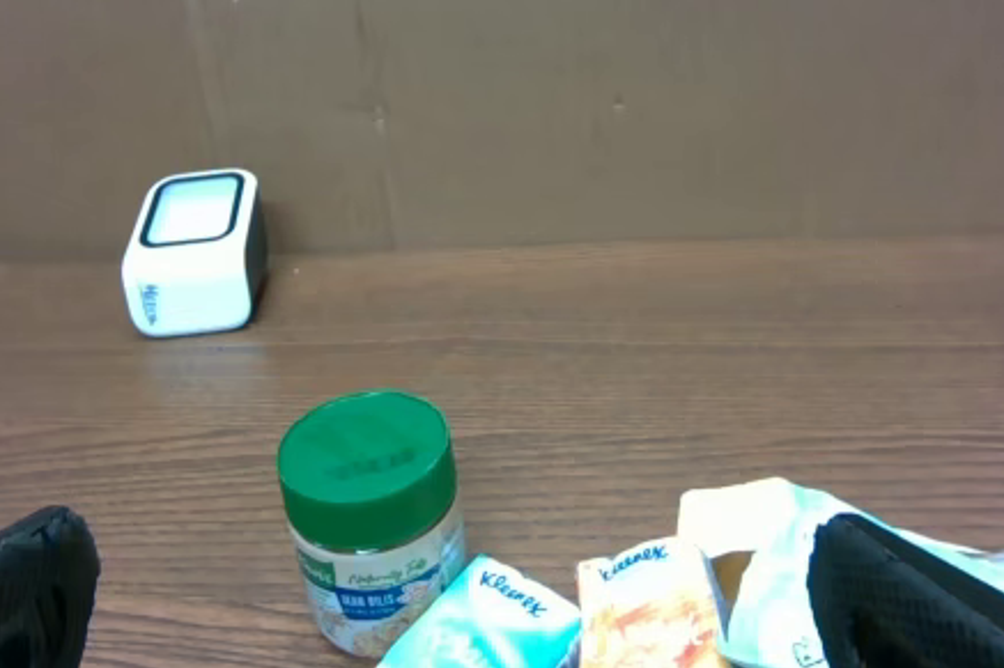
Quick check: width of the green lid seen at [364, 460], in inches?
2.3
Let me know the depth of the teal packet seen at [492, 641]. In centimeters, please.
25.8
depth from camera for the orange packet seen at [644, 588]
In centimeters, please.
27.0
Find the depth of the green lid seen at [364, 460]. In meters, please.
0.268
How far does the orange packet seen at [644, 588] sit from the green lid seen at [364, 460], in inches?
4.4
